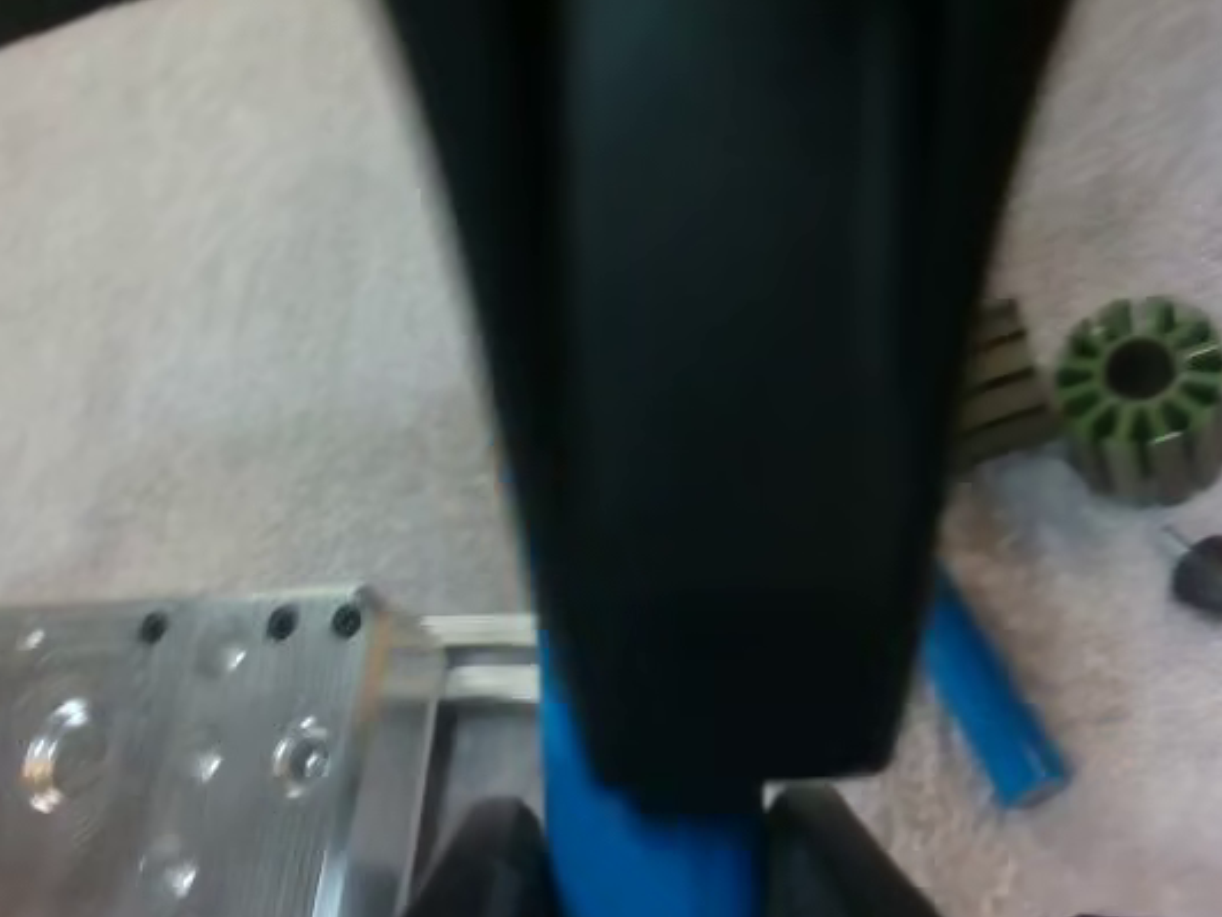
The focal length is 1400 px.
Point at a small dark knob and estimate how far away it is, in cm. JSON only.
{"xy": [1211, 566], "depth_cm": 33.7}
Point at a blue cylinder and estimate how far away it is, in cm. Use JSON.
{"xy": [637, 906], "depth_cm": 9.2}
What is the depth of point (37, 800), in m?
0.40
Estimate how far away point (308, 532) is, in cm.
47.8
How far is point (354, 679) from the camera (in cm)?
37.4
